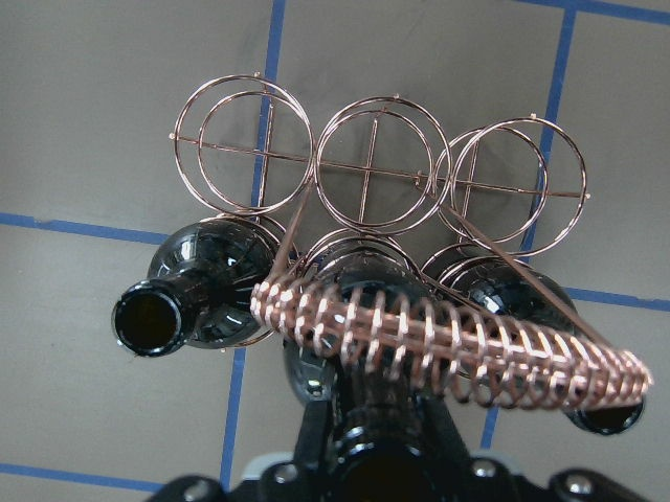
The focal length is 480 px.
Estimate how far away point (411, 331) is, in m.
0.103
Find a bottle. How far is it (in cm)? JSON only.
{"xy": [192, 300], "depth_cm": 18.1}
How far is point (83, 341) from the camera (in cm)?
43.6
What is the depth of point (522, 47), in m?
0.398
